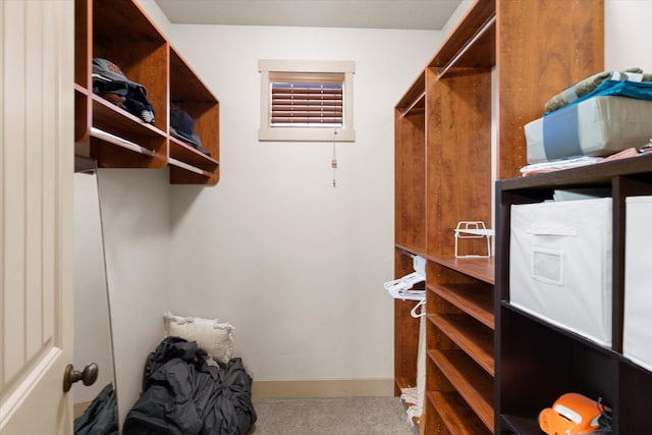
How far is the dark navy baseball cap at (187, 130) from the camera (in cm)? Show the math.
Opposite edges: (172, 105), (210, 155)
Real size: about 37.1 cm
Size in the image = sqrt((210 - 172)^2 + (155 - 105)^2) = 63 px
Focal length: about 330 px
Depth = focal length * real size / size in the image = 330 * 37.1 / 63 = 194.3 cm
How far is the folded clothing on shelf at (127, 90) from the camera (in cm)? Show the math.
Opposite edges: (93, 57), (153, 123)
Real size: about 31.9 cm
Size in the image = sqrt((153 - 93)^2 + (123 - 57)^2) = 89 px
Depth = focal length * real size / size in the image = 330 * 31.9 / 89 = 118.3 cm
